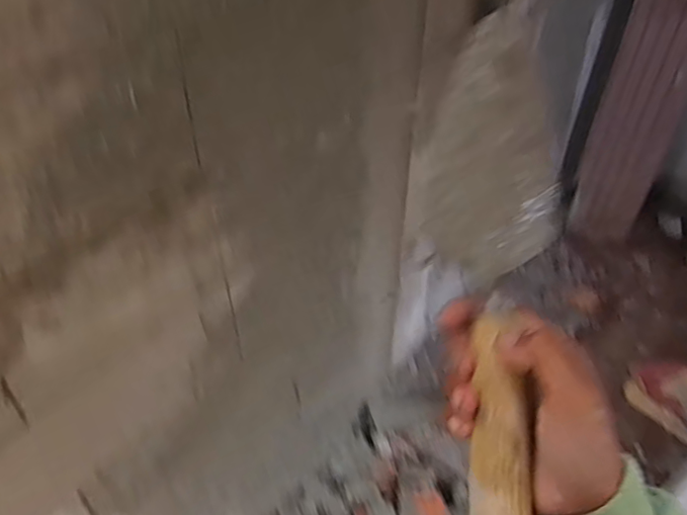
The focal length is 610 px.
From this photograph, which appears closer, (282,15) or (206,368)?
(282,15)

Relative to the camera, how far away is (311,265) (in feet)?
3.681

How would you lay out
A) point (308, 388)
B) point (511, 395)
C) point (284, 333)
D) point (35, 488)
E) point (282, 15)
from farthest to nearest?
point (308, 388) > point (284, 333) > point (35, 488) > point (282, 15) > point (511, 395)

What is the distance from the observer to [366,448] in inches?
66.02

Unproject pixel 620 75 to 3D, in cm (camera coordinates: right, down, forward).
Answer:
(86.3, -56.6, 179.4)

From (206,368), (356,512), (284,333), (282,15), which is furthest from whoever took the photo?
(356,512)

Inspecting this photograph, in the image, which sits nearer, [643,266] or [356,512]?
[356,512]

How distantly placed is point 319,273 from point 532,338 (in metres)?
0.869

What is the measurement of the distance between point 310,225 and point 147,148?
38.2cm

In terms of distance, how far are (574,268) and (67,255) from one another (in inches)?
72.57

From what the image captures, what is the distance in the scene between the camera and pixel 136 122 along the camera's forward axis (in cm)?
68.5

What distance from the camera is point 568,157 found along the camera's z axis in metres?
2.097

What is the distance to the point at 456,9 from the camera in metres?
1.075

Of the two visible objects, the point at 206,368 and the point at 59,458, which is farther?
the point at 206,368

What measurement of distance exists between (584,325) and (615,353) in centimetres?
13.4

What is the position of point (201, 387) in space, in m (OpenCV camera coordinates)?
(-0.231, 0.216, 1.042)

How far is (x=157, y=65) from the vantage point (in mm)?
668

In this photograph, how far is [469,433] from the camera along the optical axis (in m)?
0.327

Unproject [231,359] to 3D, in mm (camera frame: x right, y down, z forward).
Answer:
(-187, 175, 1065)

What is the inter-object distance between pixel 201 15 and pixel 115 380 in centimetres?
49.9

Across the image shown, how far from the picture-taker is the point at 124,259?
2.525ft

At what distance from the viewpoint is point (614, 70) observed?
1794mm

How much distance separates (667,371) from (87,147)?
174.9 centimetres
